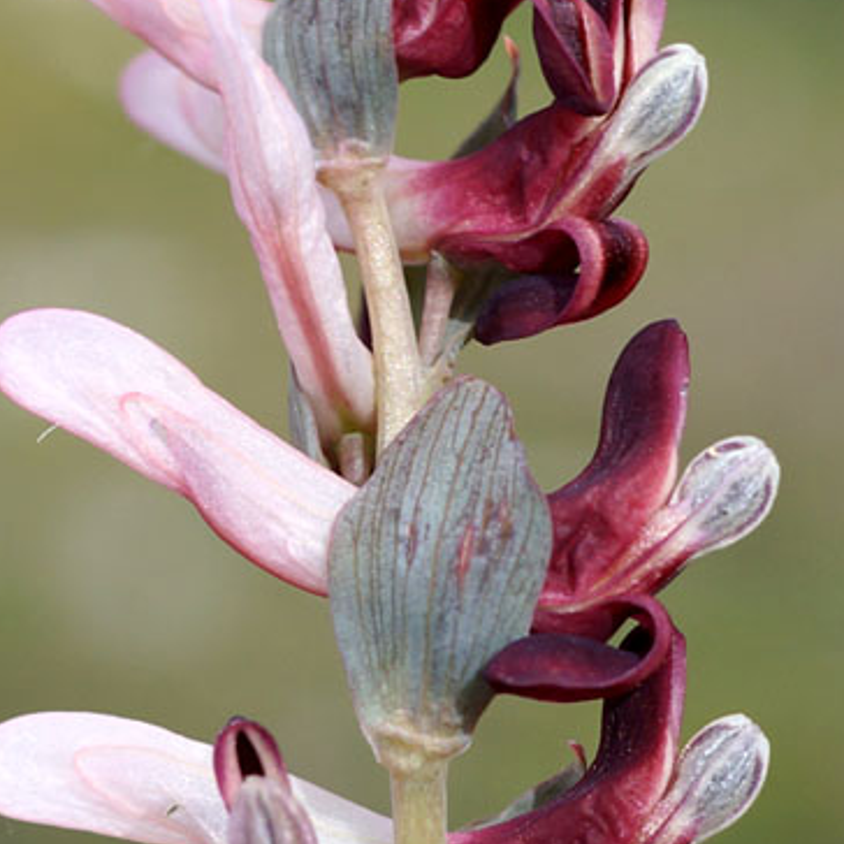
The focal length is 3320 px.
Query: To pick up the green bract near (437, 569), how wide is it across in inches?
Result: 0.2
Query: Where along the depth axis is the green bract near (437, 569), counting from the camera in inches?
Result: 3.6
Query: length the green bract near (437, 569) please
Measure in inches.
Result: 0.4
